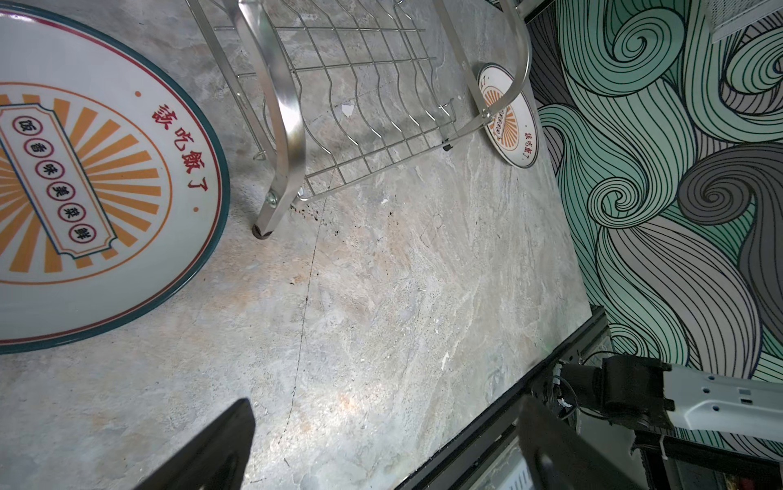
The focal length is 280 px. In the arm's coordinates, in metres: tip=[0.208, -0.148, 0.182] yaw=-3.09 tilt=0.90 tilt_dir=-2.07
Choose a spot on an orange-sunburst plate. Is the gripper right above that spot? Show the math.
Orange-sunburst plate: pixel (84, 191)
Where the gripper would land: (269, 363)
Gap right in the picture ≈ -0.132 m
Gap up in the picture ≈ 0.111 m
Picture right, in the arm's axes = (cos(yaw), sin(yaw)) = (cos(-3.09), sin(-3.09)) = (-0.999, -0.052)
Picture up, in the arm's axes = (-sin(yaw), cos(yaw)) = (0.052, -0.999)
Move = gap right × picture right + gap up × picture up = -0.132 × (-0.999, -0.052) + 0.111 × (0.052, -0.999) = (0.138, -0.104) m
New position = tip + move = (0.208, -0.148) + (0.138, -0.104) = (0.346, -0.252) m
Distance to move = √(0.138² + (-0.104)²) = 0.173 m
Lined up (within 0.02 m)? 0.173 ≥ 0.02, so no
